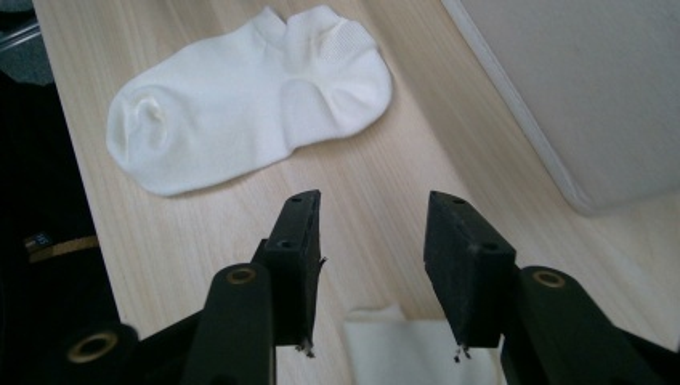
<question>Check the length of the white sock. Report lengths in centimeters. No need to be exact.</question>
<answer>roughly 15 centimetres</answer>
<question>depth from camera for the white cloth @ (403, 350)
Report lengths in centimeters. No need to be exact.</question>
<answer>roughly 16 centimetres</answer>
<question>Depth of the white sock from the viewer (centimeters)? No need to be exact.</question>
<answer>roughly 19 centimetres</answer>
